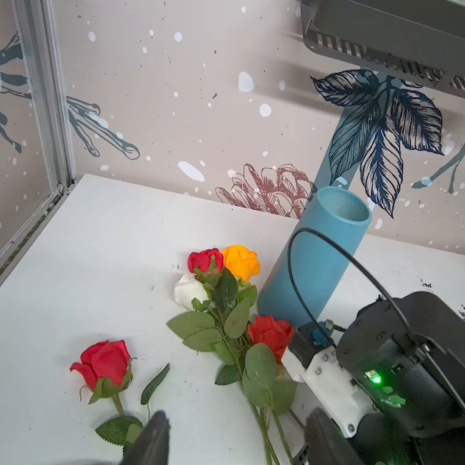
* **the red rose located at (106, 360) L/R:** left
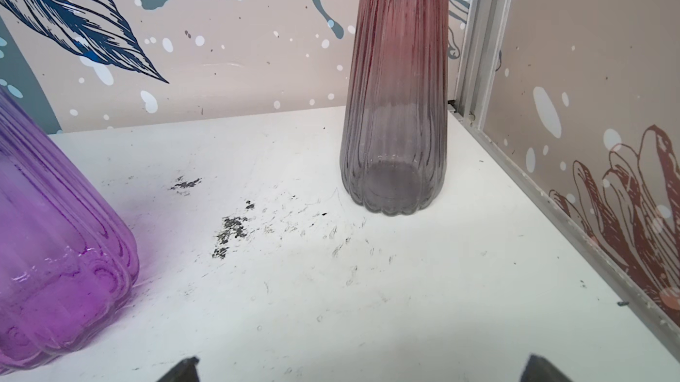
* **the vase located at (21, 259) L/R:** left
